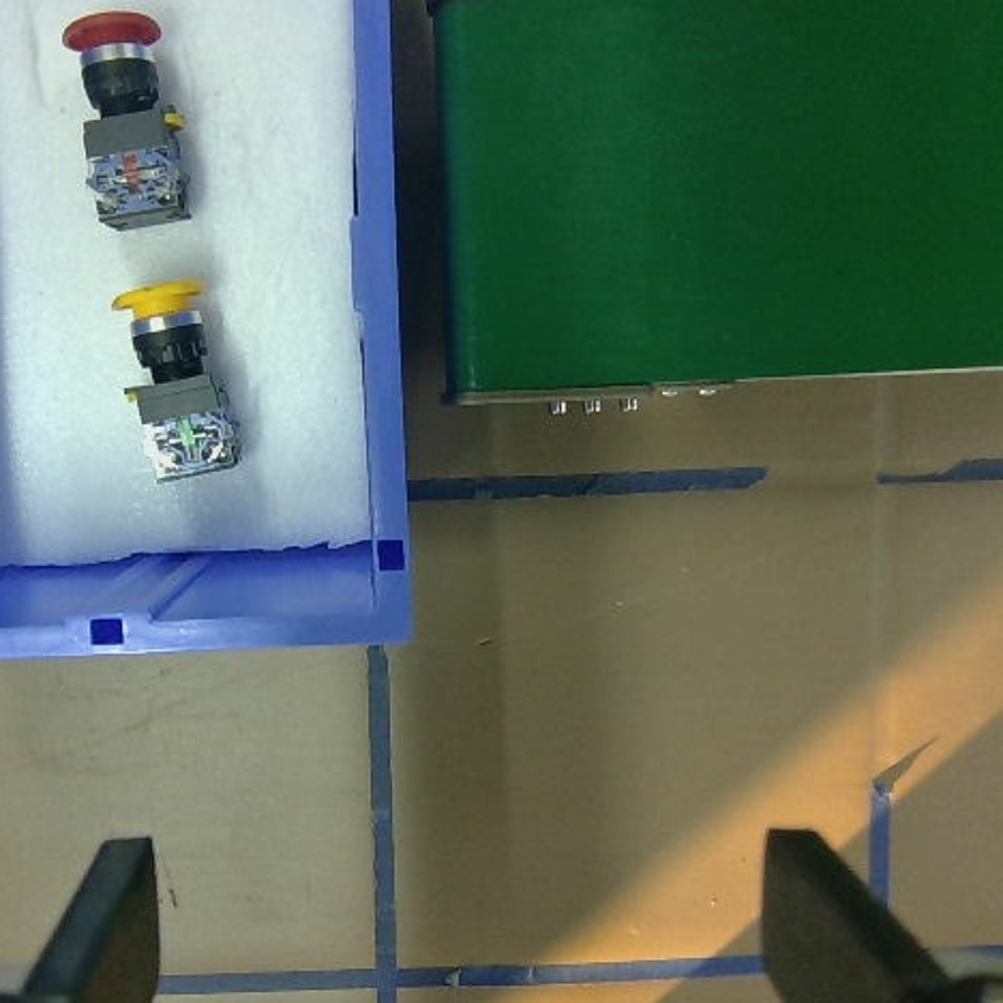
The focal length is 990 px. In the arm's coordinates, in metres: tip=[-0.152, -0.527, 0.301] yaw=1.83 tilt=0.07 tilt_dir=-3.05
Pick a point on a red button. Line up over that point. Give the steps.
Red button: pixel (121, 110)
Going straight down, the gripper lands at: (399, 594)
Error right in the picture ≈ -0.111 m
Error up in the picture ≈ 0.206 m
Picture right, in the arm's axes = (cos(yaw), sin(yaw)) = (cos(1.83), sin(1.83)) = (-0.256, 0.967)
Picture up, in the arm's axes = (-sin(yaw), cos(yaw)) = (-0.967, -0.256)
Move = error right × picture right + error up × picture up = -0.111 × (-0.256, 0.967) + 0.206 × (-0.967, -0.256) = (-0.171, -0.160) m
Goal = tip + move = (-0.152, -0.527) + (-0.171, -0.160) = (-0.323, -0.687) m
Length of the move = √((-0.171)² + (-0.160)²) = 0.234 m
Lined up already (within 0.02 m)? 0.234 ≥ 0.02, so no
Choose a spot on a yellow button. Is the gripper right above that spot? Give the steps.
Yellow button: pixel (170, 380)
Going straight down, the gripper lands at: (399, 594)
Error right in the picture ≈ -0.095 m
Error up in the picture ≈ 0.099 m
Picture right, in the arm's axes = (cos(yaw), sin(yaw)) = (cos(1.83), sin(1.83)) = (-0.256, 0.967)
Picture up, in the arm's axes = (-sin(yaw), cos(yaw)) = (-0.967, -0.256)
Move = error right × picture right + error up × picture up = -0.095 × (-0.256, 0.967) + 0.099 × (-0.967, -0.256) = (-0.071, -0.117) m
Goal = tip + move = (-0.152, -0.527) + (-0.071, -0.117) = (-0.223, -0.644) m
Length of the move = √((-0.071)² + (-0.117)²) = 0.137 m
Lined up (within 0.02 m)? 0.137 ≥ 0.02, so no
